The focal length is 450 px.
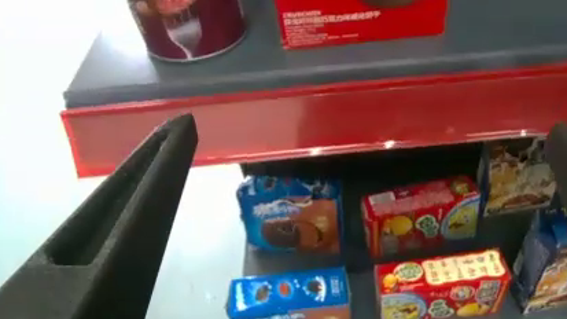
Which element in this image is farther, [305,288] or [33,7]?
[33,7]

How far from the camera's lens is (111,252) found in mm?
87

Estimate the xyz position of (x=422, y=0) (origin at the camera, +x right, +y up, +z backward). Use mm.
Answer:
(77, 88, -240)

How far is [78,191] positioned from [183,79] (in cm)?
162.6

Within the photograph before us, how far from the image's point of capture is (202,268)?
1.357 metres

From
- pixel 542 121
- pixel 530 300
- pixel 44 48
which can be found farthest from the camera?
pixel 44 48

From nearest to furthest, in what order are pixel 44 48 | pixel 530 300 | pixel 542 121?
pixel 542 121 → pixel 530 300 → pixel 44 48

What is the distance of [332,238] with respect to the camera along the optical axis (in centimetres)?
62.1

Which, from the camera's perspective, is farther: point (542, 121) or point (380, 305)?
point (380, 305)

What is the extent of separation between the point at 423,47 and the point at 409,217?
0.360m

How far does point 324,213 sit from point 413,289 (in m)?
0.159

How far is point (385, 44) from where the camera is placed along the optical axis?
10.01 inches

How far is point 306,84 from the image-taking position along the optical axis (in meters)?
0.252

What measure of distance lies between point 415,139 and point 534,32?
9.3cm

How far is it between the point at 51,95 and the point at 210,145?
2.152 metres

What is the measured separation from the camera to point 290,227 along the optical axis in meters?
0.623

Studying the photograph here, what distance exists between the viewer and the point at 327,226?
0.609 meters

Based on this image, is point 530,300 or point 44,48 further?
point 44,48

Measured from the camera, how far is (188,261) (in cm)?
137.8

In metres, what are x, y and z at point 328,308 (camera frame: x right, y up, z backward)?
(0.051, -0.166, -0.496)

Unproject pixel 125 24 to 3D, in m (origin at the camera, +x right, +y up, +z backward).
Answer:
(-0.104, 0.090, -0.311)

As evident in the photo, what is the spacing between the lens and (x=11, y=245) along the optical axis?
1623mm

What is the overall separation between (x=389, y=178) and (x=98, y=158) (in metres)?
0.447
